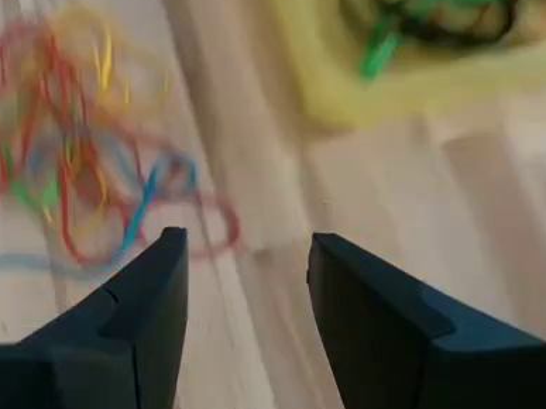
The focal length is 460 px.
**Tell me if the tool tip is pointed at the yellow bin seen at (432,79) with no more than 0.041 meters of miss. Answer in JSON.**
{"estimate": false}

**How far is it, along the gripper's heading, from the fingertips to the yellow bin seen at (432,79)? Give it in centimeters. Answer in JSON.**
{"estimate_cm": 13.1}

